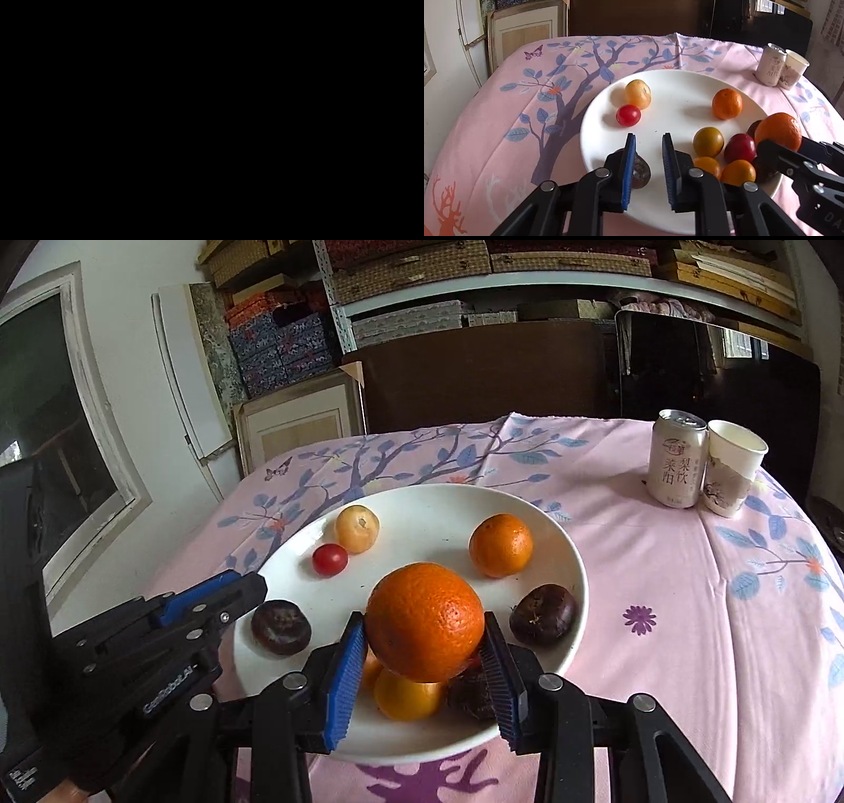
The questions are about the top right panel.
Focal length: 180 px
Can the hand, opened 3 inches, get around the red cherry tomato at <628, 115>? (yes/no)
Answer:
Yes
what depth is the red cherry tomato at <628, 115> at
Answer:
9 inches
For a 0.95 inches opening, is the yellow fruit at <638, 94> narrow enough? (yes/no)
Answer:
No
